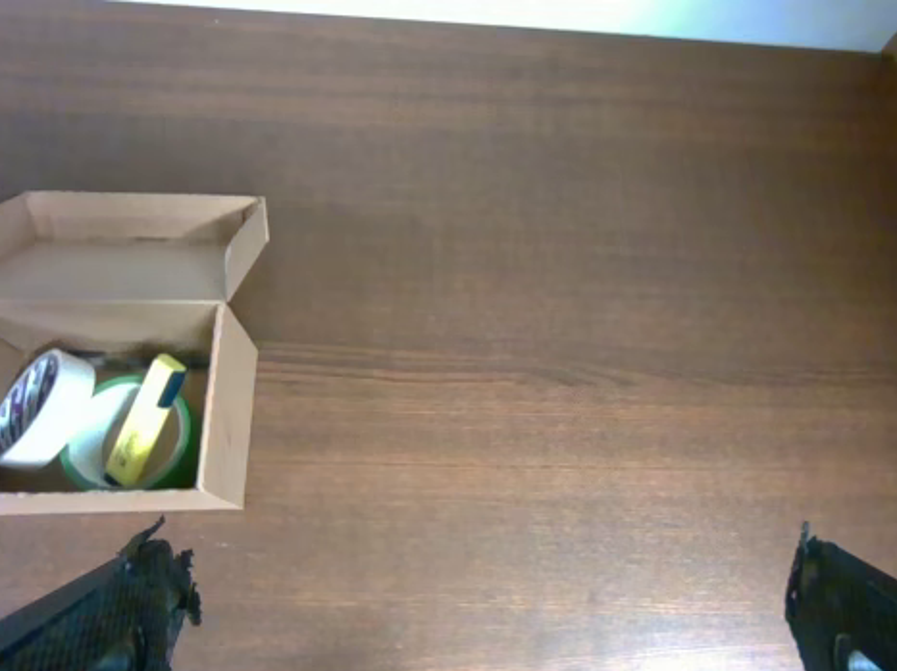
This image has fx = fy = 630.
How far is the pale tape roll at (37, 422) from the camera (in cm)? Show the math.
Physical size ≈ 8.3 cm
Opposite edges: (14, 466), (69, 356)
Size in the image = √((69 − 14)² + (466 − 356)²) = 123 px
Distance from the camera = focal length × physical size / size in the image = 630 × 8.3 / 123 = 42.5 cm
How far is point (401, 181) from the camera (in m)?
0.61
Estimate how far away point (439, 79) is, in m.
0.66
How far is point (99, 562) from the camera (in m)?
0.47
